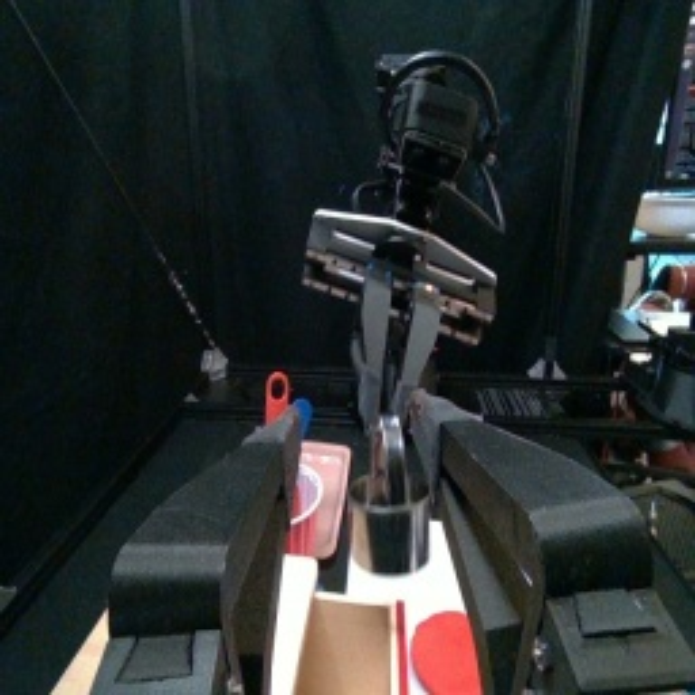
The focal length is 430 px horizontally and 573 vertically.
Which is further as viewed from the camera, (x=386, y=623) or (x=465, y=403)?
(x=465, y=403)

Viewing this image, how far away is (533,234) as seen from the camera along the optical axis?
920 millimetres

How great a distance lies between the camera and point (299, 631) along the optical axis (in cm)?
29.5

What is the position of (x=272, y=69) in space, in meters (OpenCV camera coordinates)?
(-0.155, -0.432, 0.871)

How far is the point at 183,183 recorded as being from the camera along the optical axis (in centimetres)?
86.9

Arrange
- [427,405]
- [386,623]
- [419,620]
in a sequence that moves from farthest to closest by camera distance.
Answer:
1. [419,620]
2. [386,623]
3. [427,405]

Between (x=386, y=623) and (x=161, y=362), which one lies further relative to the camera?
(x=161, y=362)

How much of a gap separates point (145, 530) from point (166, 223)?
826 mm

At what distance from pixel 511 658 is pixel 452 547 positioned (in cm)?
2.5

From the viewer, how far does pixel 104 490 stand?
640 mm

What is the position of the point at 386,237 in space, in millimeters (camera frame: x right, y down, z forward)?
(26, -55, 283)

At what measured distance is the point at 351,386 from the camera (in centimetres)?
91.1

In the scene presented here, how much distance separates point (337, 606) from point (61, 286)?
1.662 feet

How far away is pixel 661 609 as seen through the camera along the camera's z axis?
70 millimetres

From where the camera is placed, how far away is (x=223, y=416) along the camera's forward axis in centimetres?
85.3

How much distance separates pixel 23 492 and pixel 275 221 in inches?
23.47

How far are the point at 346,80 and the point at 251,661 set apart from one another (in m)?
0.90

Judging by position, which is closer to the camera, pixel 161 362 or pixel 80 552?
pixel 80 552

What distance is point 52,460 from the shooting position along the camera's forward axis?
57.4cm

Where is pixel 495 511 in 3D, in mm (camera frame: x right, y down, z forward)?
(31, 25, 88)

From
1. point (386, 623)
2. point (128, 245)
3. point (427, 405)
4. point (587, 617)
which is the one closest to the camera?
point (587, 617)

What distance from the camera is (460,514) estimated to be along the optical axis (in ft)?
0.39

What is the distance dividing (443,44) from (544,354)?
54.8cm
